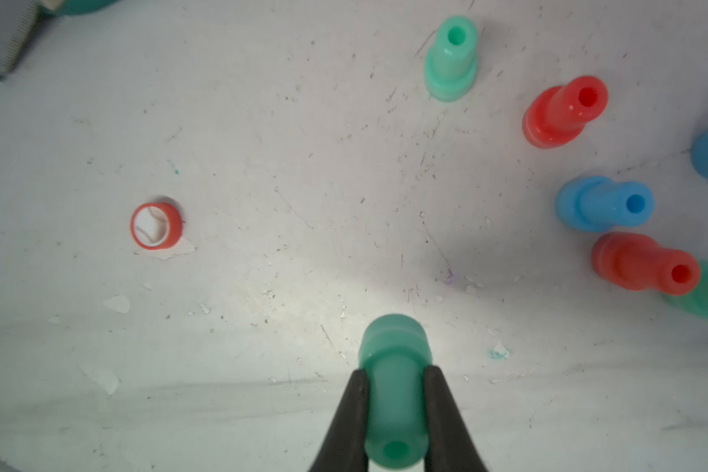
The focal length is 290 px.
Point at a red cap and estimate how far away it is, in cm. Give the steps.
Pixel: (630, 261)
Edge pixels: (642, 289), (649, 237)
Size in the image = sqrt((649 - 642)^2 + (289 - 237)^2) = 52 px
Real size ≈ 2.3 cm
Distance = focal length * real size / size in the image = 290 * 2.3 / 52 = 12.8 cm
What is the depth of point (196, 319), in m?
0.174
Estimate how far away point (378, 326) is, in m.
0.103
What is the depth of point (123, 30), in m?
0.171
